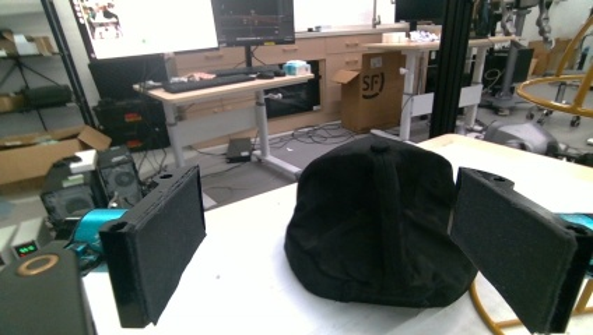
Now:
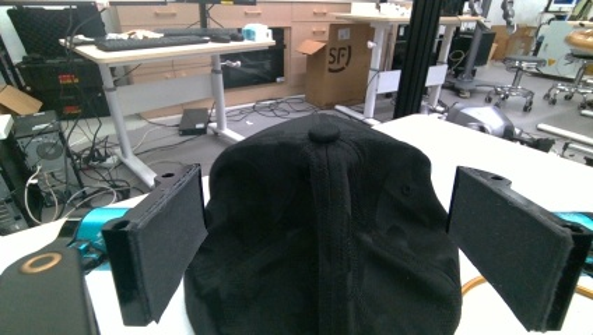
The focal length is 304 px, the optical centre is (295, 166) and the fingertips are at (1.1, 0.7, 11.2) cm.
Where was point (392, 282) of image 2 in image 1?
[428, 239]
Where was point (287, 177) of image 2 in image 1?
[356, 176]
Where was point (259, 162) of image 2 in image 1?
[338, 167]
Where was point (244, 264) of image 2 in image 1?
[330, 231]
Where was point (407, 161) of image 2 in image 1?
[434, 163]
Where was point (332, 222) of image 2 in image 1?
[389, 199]
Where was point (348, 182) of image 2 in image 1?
[397, 175]
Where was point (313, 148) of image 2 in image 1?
[374, 155]
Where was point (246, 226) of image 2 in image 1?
[328, 210]
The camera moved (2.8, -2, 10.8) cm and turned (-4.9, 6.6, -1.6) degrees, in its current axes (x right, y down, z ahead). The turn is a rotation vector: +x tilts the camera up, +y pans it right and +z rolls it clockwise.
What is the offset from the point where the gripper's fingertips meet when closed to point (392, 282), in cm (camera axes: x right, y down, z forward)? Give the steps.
Same point in image 1: (428, 239)
Lens distortion: small
Corrected for the turn = (428, 239) rotated by (4.9, -6.6, 1.6) degrees = (385, 213)
Parallax in y = 213 - 282 = -69 px
Pixels from centre = 213 - 166 = 47 px
Depth = (focal length * move down - pixels from centre * move ahead) / parallax = (304 * (-2) - 47 * 10.8) / (-69) = (-608 - 507.6) / (-69) = -1115.6 / (-69) = 16.2 cm
Right of the camera = (x - centre x) * depth / focal length = (392 - 295) * 16.2 / 304 = 5.2 cm
Down from the camera = (y - centre y) * depth / focal length = (282 - 166) * 16.2 / 304 = 6.2 cm
From the fingertips = (right, down, depth) - fingertips = (5.2, 6.2, 16.2) - (1.1, 0.7, 11.2) = (4.1, 5.5, 5.0) cm
Between the fingers? no
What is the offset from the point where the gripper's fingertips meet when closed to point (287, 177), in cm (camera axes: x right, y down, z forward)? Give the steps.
Same point in image 1: (356, 176)
Lens distortion: small
Corrected for the turn = (356, 176) rotated by (4.9, -6.6, 1.6) degrees = (320, 151)
Parallax in x = 320 - 287 = 33 px
Pixels from centre = 320 - 295 = 25 px
Depth = (focal length * move right - pixels from centre * move ahead) / parallax = (304 * 2.8 - 25 * 10.8) / 33 = (851.2 - 270) / 33 = 581.2 / 33 = 17.6 cm
Right of the camera = (x - centre x) * depth / focal length = (287 - 295) * 17.6 / 304 = -0.5 cm
Down from the camera = (y - centre y) * depth / focal length = (177 - 166) * 17.6 / 304 = 0.6 cm
From the fingertips = (right, down, depth) - fingertips = (-0.5, 0.6, 17.6) - (1.1, 0.7, 11.2) = (-1.6, -0.1, 6.4) cm
Between the fingers? no
